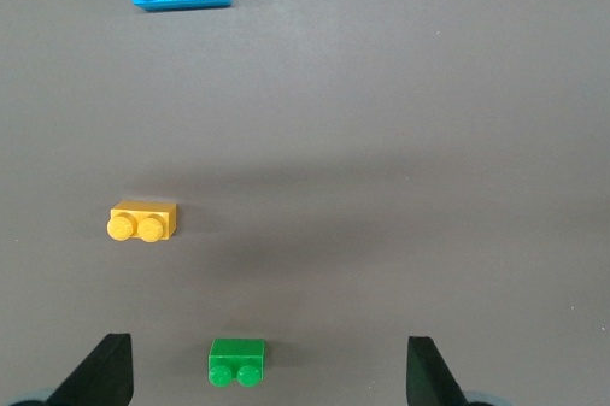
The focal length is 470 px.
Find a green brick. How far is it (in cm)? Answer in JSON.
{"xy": [234, 358], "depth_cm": 53.6}
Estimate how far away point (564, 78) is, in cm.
52.9
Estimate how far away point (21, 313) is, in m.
0.55
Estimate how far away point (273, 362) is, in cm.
58.0
